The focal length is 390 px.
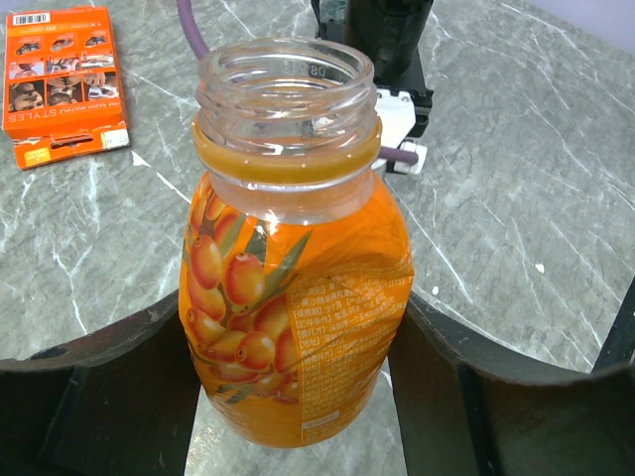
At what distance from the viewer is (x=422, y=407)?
95 mm

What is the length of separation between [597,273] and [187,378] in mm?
384

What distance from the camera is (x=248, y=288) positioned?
8.1 centimetres

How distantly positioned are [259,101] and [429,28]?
0.55 m

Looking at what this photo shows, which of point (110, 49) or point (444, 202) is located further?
point (110, 49)

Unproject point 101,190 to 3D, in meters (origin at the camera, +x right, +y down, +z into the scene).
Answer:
(-0.191, -0.044, 0.344)

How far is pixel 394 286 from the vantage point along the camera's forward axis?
10.2 cm

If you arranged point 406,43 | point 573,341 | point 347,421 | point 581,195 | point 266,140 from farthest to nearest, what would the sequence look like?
1. point 581,195
2. point 573,341
3. point 406,43
4. point 347,421
5. point 266,140

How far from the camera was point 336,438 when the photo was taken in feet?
0.87

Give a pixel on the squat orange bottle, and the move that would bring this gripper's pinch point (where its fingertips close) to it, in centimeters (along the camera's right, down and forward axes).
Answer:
(293, 297), offset (0.1, -0.5, -6.2)

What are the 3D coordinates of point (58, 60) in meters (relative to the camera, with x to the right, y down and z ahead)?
(-0.258, -0.179, 0.384)

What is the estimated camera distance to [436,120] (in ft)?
1.42

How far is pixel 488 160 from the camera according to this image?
41.2 centimetres

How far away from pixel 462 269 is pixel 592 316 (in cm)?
11.8

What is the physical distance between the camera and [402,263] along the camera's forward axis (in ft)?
0.33

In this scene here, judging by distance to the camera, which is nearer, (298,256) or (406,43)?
(298,256)

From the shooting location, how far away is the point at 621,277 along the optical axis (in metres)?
0.36

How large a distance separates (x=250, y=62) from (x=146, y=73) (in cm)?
40.8
